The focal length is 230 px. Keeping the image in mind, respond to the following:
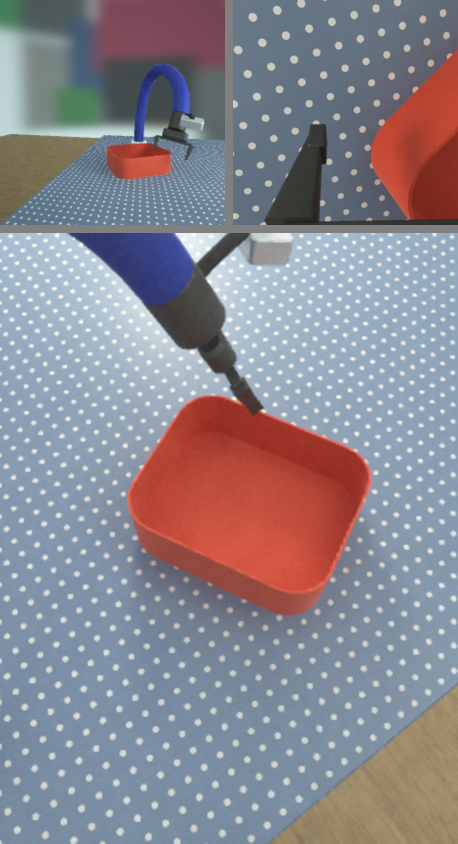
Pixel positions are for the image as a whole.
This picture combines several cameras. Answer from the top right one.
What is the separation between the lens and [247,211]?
18.1cm

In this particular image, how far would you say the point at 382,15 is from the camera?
0.556ft

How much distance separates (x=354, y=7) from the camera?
164 millimetres

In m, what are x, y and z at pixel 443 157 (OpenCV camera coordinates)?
(0.087, 0.040, 0.206)

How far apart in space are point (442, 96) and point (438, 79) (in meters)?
0.025

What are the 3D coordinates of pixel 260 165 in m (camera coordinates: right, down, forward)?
(-0.067, 0.042, 0.175)

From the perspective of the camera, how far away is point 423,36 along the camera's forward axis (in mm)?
180

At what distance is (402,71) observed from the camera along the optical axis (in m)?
0.182

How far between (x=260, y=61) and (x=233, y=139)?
0.201 ft

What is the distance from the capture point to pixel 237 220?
0.181 meters

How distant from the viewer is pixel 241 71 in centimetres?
15.7

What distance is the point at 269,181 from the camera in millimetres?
179

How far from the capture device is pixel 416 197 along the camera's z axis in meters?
0.209

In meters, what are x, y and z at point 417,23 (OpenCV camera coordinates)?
(0.055, -0.069, 0.176)
